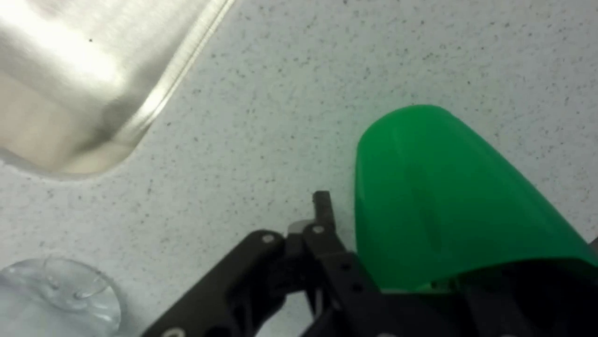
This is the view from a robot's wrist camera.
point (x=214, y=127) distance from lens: 0.17 m.
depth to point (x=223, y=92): 0.17 m.
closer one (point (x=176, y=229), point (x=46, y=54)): Point (x=46, y=54).
